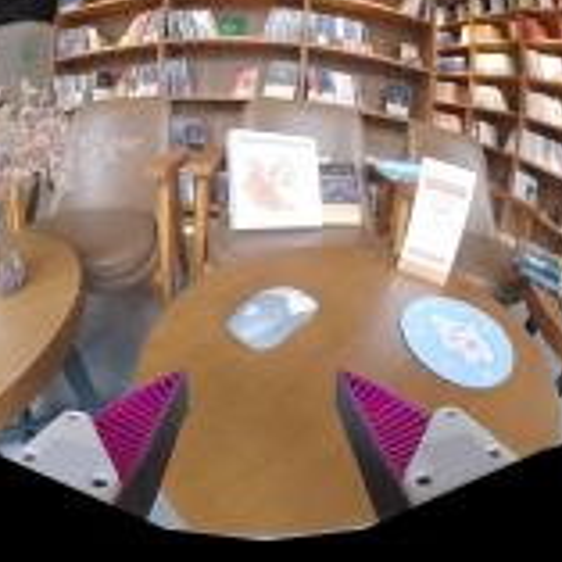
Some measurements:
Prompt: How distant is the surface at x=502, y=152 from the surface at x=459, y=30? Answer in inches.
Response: about 63.1 inches

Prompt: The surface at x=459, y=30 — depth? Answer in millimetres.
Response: about 2090 millimetres

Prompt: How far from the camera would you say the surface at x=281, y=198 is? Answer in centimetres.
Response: about 90.8 centimetres

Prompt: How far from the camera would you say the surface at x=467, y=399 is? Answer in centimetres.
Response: about 31.0 centimetres

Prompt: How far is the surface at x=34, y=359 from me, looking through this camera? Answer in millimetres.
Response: about 271 millimetres

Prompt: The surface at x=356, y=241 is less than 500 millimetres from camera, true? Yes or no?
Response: no

